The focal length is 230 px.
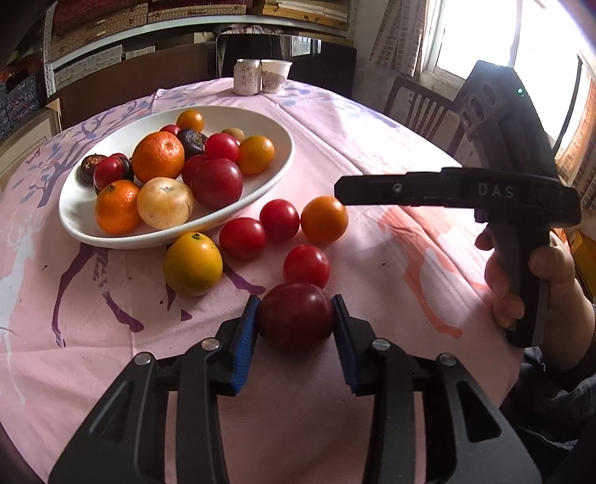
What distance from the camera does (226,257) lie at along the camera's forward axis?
157 millimetres

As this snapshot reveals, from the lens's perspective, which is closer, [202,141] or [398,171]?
[202,141]

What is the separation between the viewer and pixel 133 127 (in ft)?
0.75

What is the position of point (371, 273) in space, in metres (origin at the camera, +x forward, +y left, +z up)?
(0.160, -0.056, -0.021)

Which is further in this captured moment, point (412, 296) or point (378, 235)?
point (378, 235)

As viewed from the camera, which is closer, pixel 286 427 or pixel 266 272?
pixel 286 427

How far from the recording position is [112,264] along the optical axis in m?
0.14

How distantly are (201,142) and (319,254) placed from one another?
17.6 centimetres

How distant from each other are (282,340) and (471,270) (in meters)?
0.19

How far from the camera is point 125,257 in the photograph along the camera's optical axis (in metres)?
0.14

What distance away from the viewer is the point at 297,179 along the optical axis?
9.10 inches

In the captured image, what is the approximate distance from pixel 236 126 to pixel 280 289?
0.25 metres

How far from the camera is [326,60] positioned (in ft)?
3.62

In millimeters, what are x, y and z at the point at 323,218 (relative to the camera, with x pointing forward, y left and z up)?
(154, -19, 18)

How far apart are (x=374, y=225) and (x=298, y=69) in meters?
1.35

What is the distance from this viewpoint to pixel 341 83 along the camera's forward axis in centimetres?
126.8

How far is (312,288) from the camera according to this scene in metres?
0.11
